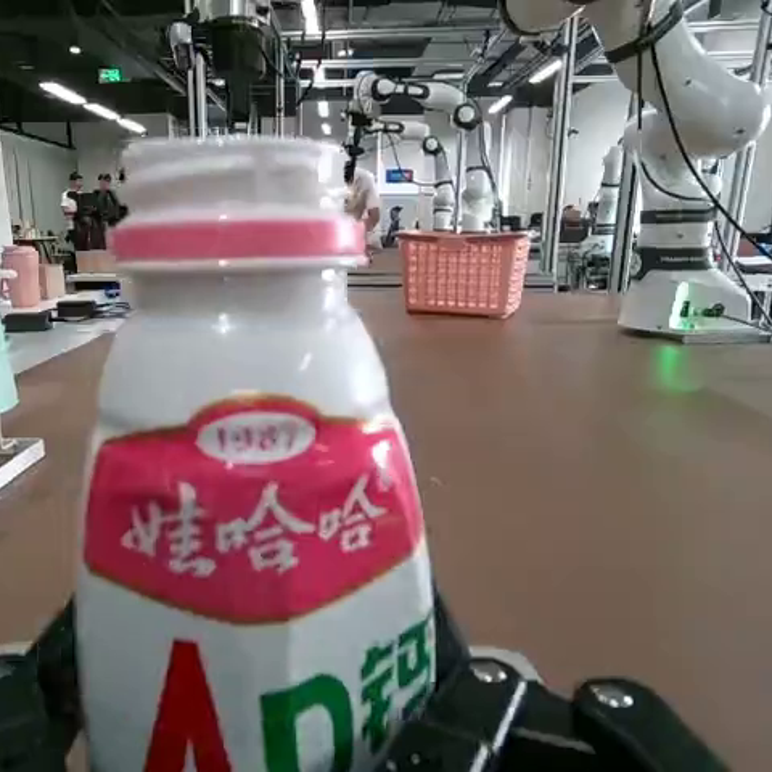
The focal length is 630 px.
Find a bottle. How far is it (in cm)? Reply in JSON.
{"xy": [258, 531], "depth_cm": 7.7}
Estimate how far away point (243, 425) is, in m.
0.08
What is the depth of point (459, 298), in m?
1.34
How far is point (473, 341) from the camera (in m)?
1.03
